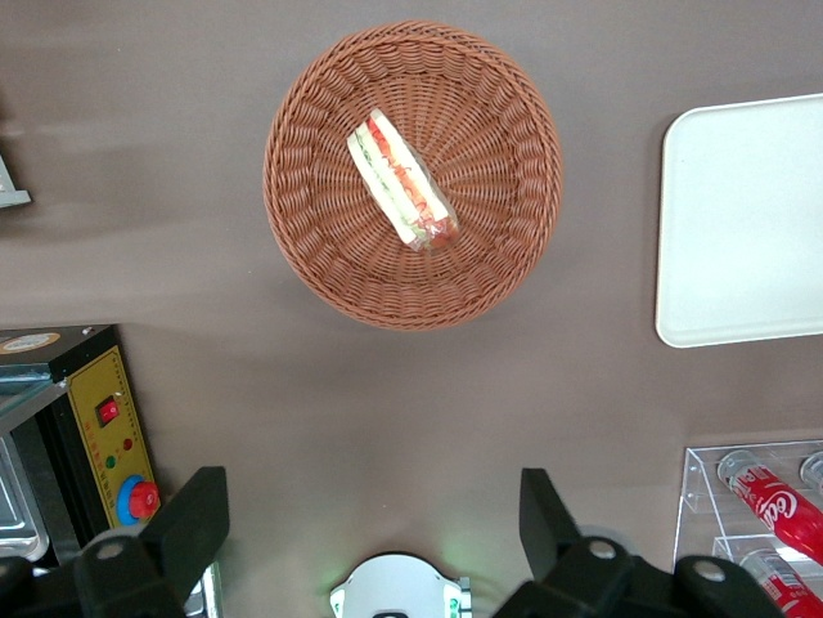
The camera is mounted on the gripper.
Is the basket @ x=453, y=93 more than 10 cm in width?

Yes

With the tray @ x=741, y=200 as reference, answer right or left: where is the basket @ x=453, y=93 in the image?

left

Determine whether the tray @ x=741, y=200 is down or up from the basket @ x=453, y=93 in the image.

down

